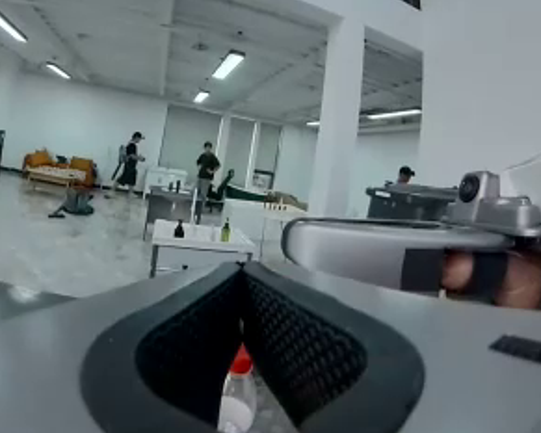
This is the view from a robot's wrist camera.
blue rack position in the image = not in view
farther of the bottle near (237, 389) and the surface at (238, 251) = the surface at (238, 251)
